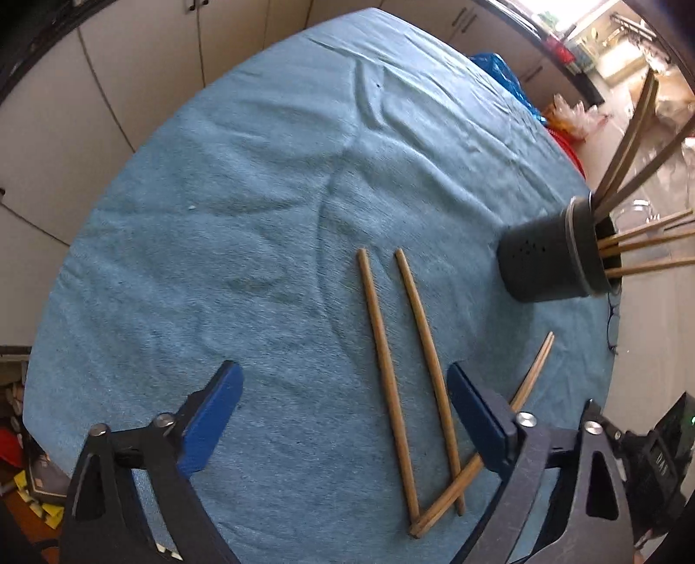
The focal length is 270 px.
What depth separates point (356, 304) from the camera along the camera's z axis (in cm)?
16.6

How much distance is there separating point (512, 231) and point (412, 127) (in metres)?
0.131

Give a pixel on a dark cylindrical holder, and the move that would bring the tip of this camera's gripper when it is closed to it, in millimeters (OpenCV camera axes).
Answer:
[552, 256], offset (154, -59, 24)

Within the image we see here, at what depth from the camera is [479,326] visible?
0.193 m

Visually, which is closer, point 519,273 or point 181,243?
point 181,243

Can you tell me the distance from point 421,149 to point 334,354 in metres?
0.183

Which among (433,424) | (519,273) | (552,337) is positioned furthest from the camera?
(552,337)

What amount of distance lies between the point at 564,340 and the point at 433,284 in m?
0.211

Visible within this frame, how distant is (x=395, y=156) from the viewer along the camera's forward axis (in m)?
0.195

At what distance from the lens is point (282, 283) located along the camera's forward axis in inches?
6.11

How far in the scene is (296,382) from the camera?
14.8 cm

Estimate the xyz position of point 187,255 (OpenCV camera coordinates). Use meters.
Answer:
(-0.095, -0.020, 0.140)

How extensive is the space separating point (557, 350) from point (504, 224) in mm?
157

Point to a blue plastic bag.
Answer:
(499, 73)

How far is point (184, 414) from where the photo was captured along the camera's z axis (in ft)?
0.215

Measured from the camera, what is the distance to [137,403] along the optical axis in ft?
0.377

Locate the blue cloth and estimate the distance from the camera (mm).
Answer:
(260,216), 157 mm

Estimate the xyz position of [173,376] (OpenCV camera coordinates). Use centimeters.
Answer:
(-10.0, 5.1, 12.6)

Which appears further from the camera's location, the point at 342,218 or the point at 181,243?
the point at 342,218

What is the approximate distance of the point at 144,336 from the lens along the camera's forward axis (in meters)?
0.124
